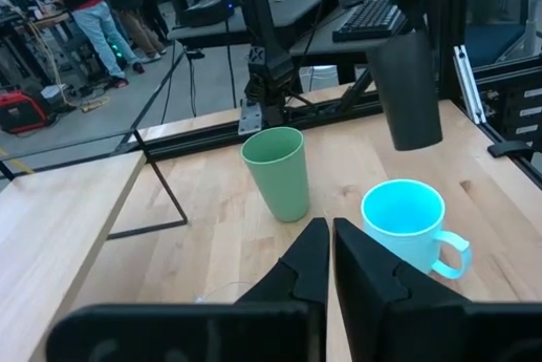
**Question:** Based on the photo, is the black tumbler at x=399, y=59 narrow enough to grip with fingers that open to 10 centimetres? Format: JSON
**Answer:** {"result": true}

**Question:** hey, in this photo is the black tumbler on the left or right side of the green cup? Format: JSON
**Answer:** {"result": "right"}

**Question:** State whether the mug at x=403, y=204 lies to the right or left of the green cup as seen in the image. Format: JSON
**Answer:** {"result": "right"}

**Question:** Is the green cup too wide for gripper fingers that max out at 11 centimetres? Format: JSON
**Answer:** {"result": false}

